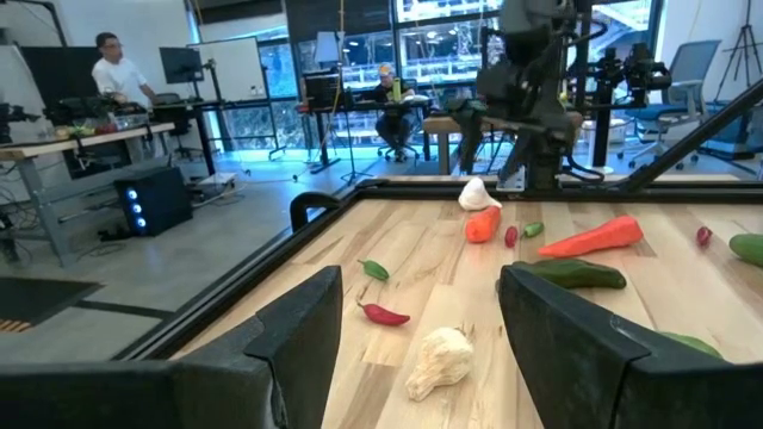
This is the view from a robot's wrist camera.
- the whitish garlic bulb at pixel (444,365) from fingertips, gripper axes: right by 4 cm, down by 16 cm and forward by 15 cm
